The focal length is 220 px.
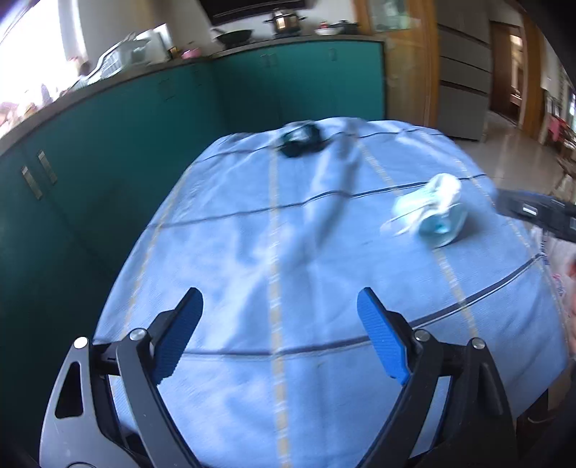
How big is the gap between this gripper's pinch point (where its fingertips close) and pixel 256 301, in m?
0.05

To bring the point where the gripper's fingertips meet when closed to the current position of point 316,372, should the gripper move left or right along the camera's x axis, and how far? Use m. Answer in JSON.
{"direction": "right", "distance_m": 0.026}

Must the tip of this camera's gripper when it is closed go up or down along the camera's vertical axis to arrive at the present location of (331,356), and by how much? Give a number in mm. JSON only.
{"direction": "down", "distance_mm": 52}

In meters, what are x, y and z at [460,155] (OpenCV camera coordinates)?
(0.330, -0.138, 0.281)

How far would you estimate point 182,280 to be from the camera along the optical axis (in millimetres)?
202

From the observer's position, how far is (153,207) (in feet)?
2.49

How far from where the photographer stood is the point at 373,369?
4.67 inches

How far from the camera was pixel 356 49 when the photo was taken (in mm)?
1110

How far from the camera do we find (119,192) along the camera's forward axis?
0.57 meters

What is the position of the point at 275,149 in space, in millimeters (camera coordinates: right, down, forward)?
(-6, -142, 364)

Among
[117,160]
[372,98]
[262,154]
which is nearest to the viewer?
[262,154]

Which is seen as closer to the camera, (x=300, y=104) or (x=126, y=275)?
(x=126, y=275)

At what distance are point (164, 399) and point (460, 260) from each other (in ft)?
0.94

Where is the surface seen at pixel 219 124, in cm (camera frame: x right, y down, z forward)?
(-42.4, -76.5, 141.6)

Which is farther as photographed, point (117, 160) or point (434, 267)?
point (117, 160)

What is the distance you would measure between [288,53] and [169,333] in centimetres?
171.0

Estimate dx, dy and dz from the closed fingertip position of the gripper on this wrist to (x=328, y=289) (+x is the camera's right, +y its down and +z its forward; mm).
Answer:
(40, 12, 40)

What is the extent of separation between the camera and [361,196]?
0.25m

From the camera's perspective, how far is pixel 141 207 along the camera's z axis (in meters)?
0.69

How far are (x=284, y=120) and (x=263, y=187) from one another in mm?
1522

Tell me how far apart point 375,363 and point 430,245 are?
0.12 metres

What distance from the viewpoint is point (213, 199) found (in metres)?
0.29

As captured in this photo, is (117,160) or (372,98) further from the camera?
(372,98)

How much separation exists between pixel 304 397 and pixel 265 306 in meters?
0.08

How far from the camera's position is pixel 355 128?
1.235 feet

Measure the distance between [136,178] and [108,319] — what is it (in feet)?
2.13

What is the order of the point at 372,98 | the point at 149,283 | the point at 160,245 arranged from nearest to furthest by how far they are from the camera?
the point at 149,283 → the point at 160,245 → the point at 372,98
